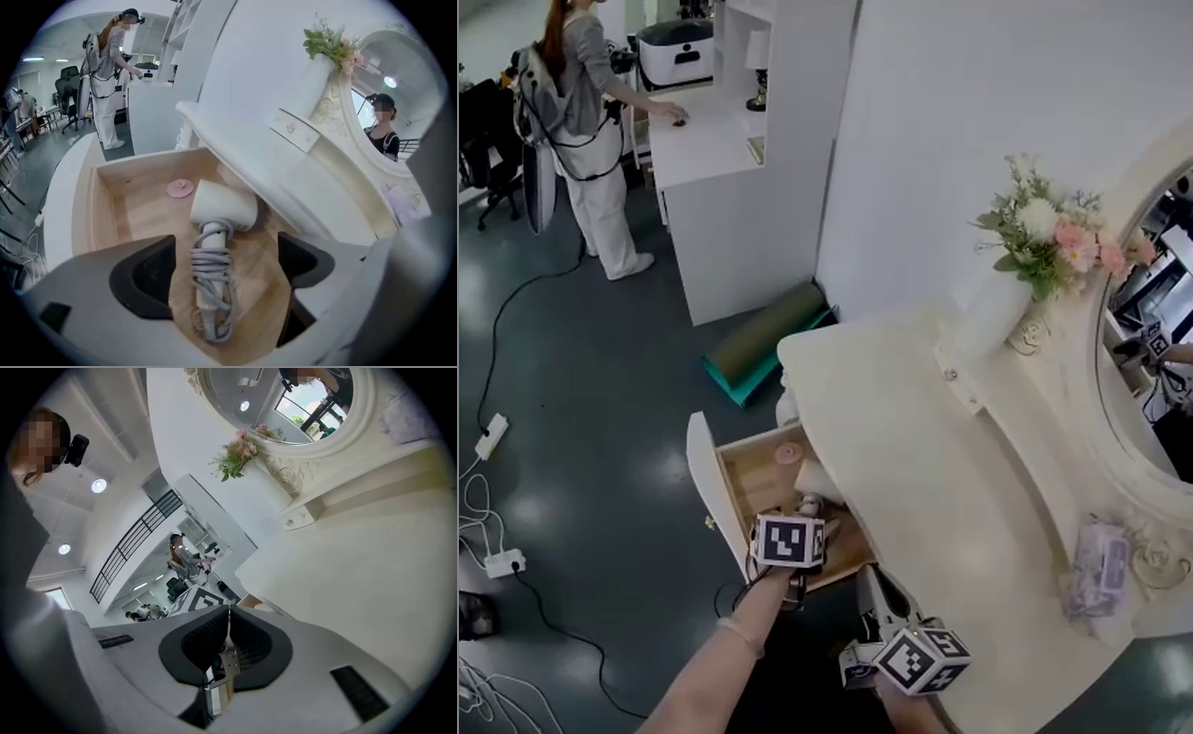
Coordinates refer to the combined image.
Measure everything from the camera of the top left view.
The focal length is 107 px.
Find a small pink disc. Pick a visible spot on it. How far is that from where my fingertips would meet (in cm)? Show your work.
Where the fingertips would meet: pixel (234, 230), depth ≈ 11.0 cm
Small pink disc: pixel (180, 189), depth ≈ 20.7 cm
Forward = object depth − fingertip depth = 20.7 − 11.0 = 9.7 cm
Right of the fingertips ≈ -10.3 cm
Down from the fingertips ≈ -3.7 cm
Distance = √(forward² + right² + down²) = √(9.7² + (-10.3)² + (-3.7)²) = 14.6 cm
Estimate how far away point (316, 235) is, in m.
0.09
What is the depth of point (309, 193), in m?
0.13
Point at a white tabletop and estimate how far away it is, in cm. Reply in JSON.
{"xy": [285, 178], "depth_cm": 13.1}
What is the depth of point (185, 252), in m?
0.14
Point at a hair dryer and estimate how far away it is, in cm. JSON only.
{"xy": [214, 240], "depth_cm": 12.8}
